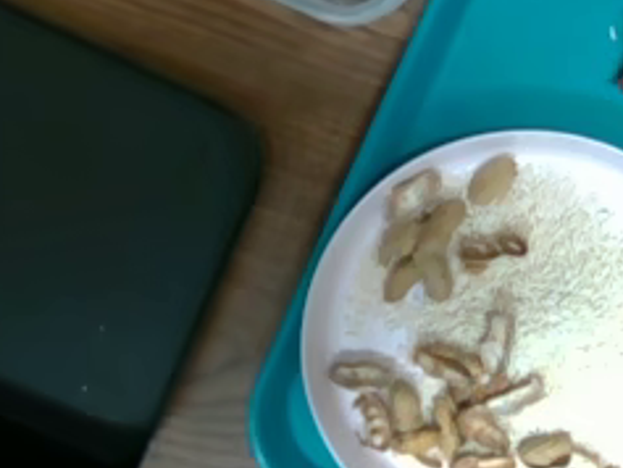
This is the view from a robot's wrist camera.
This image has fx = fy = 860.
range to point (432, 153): 33.9 centimetres.
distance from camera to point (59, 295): 39.7 centimetres.
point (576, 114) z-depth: 34.2 centimetres.
